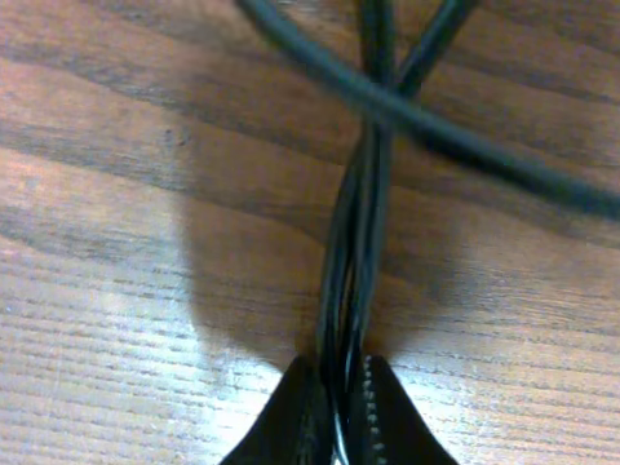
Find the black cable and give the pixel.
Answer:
(358, 246)

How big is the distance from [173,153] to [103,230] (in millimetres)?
23

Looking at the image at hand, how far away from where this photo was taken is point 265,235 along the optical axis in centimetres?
8.9

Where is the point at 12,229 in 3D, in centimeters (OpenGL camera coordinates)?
(-6.2, 0.1, -9.2)

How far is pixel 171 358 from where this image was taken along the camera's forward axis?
0.324ft

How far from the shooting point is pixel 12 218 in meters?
0.09

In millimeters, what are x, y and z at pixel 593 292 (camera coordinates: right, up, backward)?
(63, -13, -88)

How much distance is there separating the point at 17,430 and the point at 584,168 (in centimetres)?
14.3

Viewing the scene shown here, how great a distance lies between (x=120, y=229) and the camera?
0.09 meters

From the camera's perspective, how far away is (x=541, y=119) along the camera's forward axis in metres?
0.08

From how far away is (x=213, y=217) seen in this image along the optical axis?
0.09 metres

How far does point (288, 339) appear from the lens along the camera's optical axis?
95 millimetres

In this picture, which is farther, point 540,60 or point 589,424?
point 589,424

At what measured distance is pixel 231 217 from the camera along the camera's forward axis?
0.09m

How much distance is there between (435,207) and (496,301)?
0.03 m

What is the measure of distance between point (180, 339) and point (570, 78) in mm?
97

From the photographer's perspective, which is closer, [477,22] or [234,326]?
[477,22]
